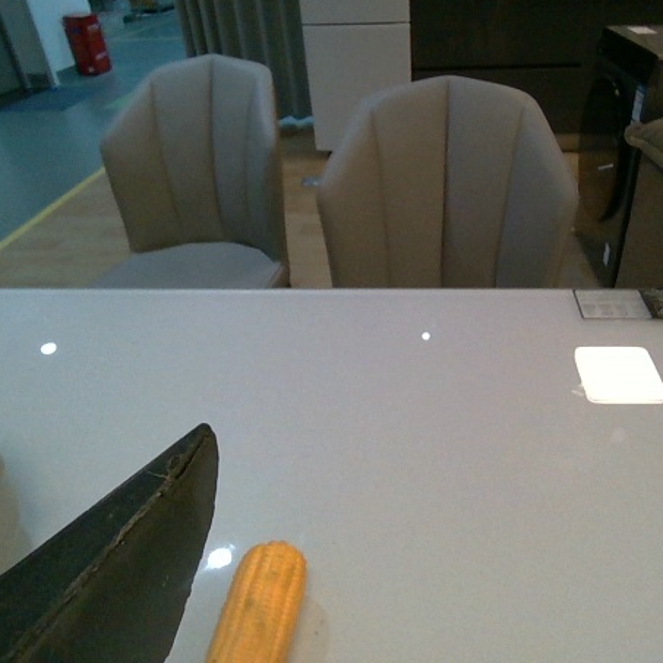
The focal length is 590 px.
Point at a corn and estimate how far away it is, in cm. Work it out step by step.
Position in the image: (253, 632)
Edge pixels: (227, 597), (296, 616)
Apparent span = sqrt((296 - 227)^2 + (616 - 597)^2) = 72 px
True span ≈ 4.7 cm
Distance = focal length * true span / apparent span = 590 * 4.7 / 72 = 38.5 cm
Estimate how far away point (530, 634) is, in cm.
41.7
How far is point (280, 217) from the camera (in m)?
1.30
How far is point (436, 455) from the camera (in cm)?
56.8
